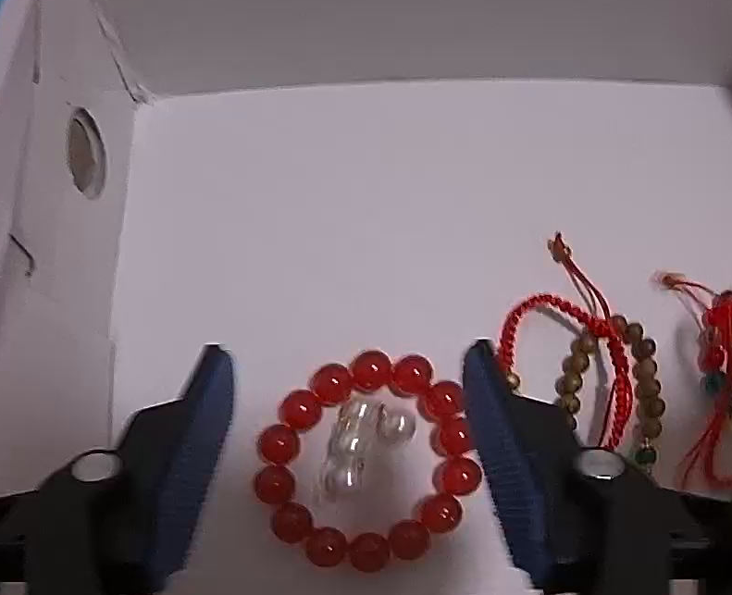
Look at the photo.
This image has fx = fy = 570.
[request] Work out which of the point at [17, 278] and the point at [362, 461] is closer to the camera.
[reply] point at [17, 278]
[request] Please tell me the depth of the point at [128, 535] as seen from the camera. In millimeters, please.
[reply] 69
[request] From the camera's point of view, is the point at [626, 28] more than 490 mm away?
[reply] Nope
